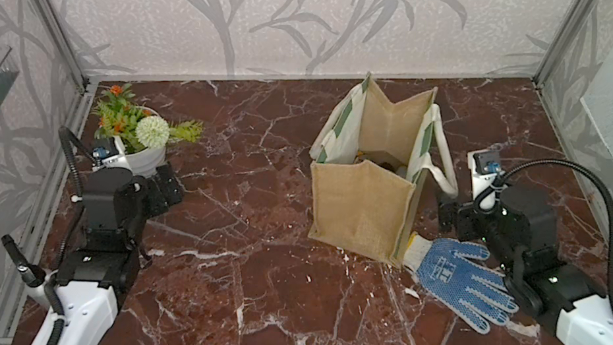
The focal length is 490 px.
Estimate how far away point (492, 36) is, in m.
1.192
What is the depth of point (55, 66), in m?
1.177
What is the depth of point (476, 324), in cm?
84.6
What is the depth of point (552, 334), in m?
0.582
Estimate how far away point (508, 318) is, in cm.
85.7
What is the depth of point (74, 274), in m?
0.572
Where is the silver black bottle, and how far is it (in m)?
(24, 266), 0.745 m
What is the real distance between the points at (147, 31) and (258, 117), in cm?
33.7
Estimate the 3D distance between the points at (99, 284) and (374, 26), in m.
0.848
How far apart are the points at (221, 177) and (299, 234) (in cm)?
21.6
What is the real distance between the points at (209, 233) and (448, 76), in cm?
72.4
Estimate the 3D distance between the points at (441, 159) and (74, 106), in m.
0.907
